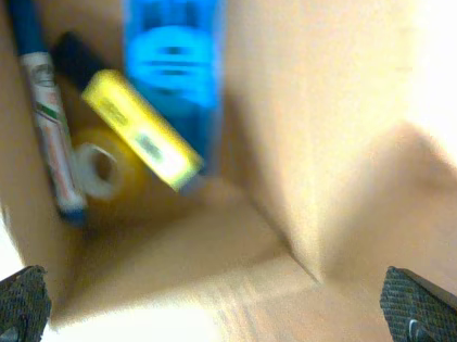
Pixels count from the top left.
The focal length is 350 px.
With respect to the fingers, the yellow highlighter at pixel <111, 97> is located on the left.
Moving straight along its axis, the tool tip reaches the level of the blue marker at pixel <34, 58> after 14.0 centimetres.
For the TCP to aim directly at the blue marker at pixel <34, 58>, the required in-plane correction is 11.0 centimetres to the left and 3.8 centimetres up.
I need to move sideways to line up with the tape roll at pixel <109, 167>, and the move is 7.2 centimetres to the left.
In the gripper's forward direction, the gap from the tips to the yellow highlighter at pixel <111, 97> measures 13.1 centimetres.
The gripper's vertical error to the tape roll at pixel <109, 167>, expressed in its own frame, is 3.1 centimetres down.
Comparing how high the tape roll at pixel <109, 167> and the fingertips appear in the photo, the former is higher.
